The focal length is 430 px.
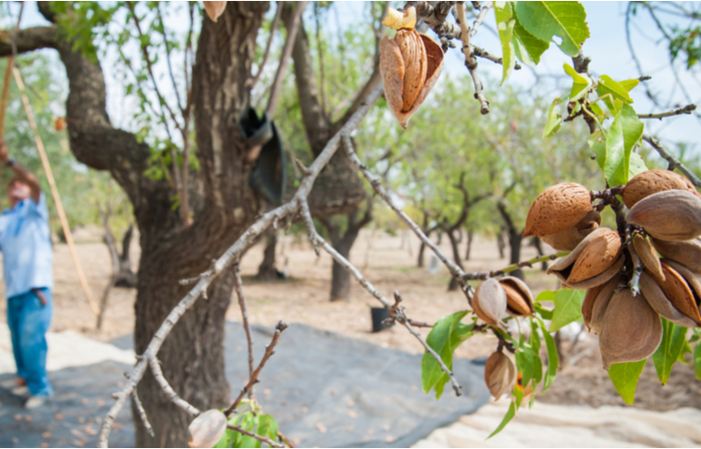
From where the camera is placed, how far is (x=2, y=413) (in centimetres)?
422

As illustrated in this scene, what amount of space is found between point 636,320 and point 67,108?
13.1 feet

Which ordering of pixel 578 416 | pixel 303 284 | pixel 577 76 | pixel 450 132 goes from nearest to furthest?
1. pixel 577 76
2. pixel 578 416
3. pixel 450 132
4. pixel 303 284

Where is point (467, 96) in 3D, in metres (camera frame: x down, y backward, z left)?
(-3.33, -11.25, -3.06)

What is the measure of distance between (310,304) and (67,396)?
6.16 metres

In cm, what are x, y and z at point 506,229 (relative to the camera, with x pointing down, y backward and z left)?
(22, -1808, -653)

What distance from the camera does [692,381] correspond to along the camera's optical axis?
196 inches

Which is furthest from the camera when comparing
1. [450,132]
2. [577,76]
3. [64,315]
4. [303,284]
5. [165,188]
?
[303,284]

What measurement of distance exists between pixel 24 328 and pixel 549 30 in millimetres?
5466

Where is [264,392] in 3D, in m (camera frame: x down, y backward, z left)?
(1.97, -5.05, 1.01)

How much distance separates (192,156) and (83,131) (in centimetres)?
81

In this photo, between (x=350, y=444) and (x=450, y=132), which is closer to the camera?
(x=350, y=444)

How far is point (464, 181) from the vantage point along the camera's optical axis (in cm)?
1254

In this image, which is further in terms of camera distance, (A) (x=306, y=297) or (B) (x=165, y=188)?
(A) (x=306, y=297)

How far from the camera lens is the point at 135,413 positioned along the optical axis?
2752mm

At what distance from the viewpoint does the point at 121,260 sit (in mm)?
11336

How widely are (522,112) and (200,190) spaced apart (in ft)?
28.7

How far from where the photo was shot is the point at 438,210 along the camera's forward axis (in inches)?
524

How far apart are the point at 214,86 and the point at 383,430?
10.9 feet

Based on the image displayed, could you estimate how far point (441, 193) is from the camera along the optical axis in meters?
13.2

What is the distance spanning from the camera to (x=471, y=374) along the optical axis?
17.7 feet

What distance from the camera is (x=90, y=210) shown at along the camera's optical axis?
14.0 metres

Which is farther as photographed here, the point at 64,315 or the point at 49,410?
the point at 64,315
